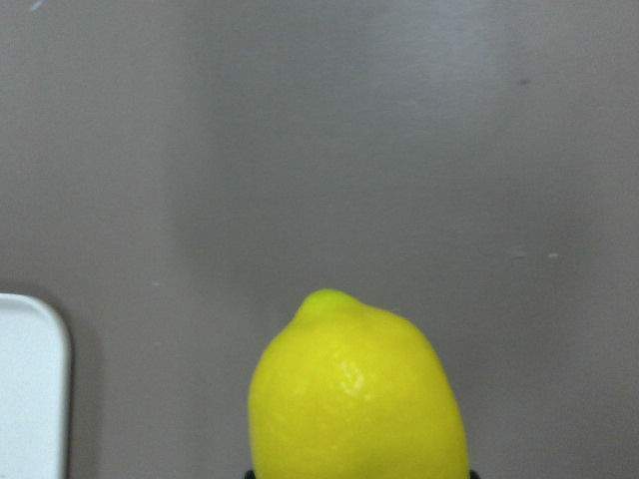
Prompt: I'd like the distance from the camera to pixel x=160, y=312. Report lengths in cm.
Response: 27.6

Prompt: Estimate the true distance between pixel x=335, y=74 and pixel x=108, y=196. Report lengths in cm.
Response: 15.7

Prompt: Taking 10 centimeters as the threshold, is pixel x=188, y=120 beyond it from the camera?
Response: Yep.

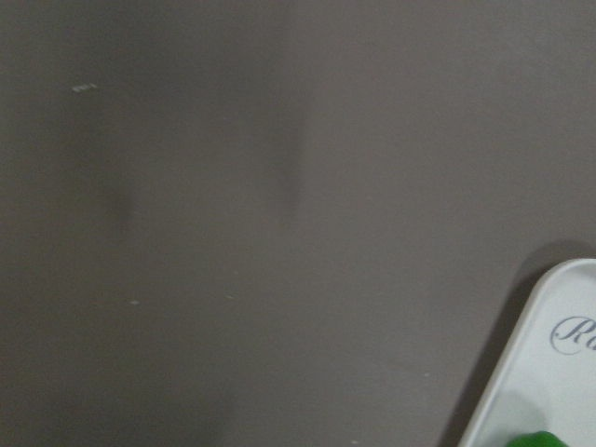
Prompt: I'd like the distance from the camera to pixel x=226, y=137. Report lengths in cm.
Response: 23.9

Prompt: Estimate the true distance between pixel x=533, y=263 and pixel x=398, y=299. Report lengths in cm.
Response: 8.6

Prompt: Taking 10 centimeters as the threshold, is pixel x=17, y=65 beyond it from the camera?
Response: Yep.

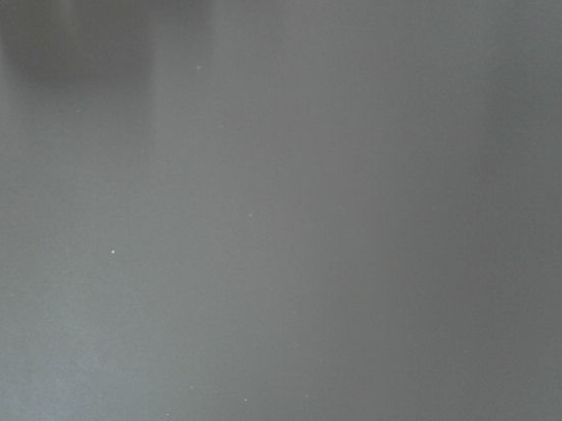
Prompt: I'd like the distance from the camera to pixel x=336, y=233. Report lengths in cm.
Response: 38.4

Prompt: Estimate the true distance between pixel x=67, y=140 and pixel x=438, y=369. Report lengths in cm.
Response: 35.9

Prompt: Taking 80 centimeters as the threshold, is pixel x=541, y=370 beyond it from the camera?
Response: Nope.

